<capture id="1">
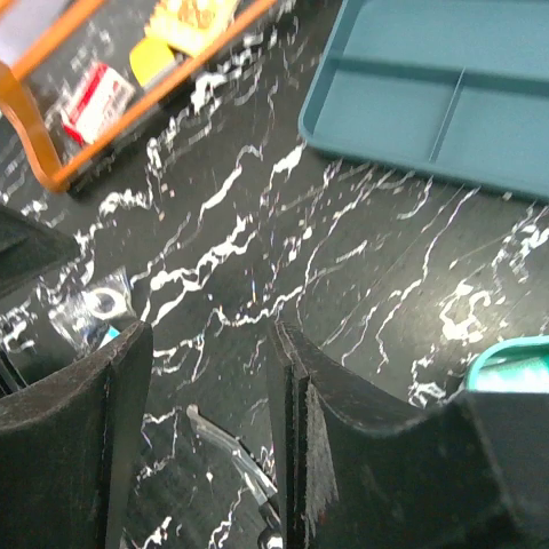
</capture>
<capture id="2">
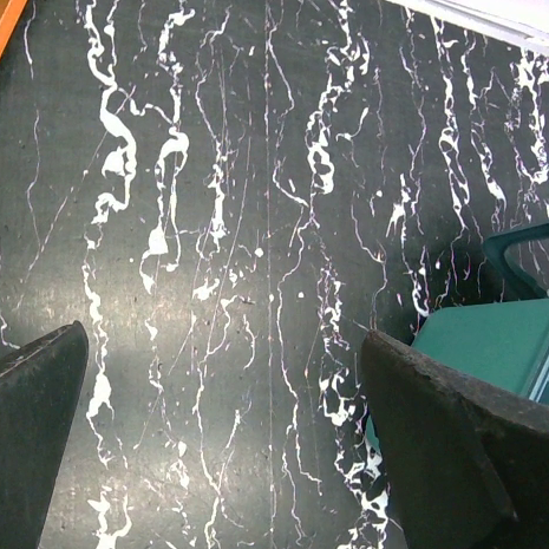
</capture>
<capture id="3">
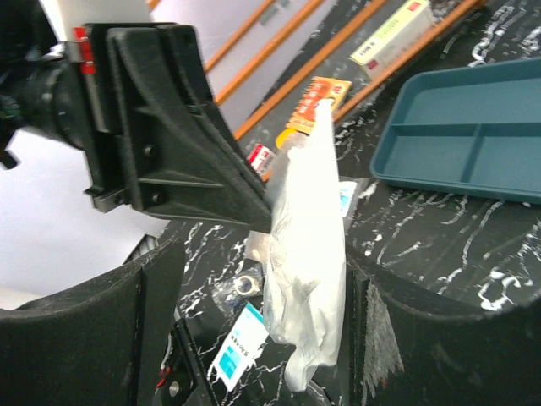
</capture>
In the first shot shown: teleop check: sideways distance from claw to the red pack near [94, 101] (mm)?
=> left by 126 millimeters
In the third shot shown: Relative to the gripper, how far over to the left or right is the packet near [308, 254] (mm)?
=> right by 23 millimeters
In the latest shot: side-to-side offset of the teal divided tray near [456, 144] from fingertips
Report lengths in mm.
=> right by 225 millimeters
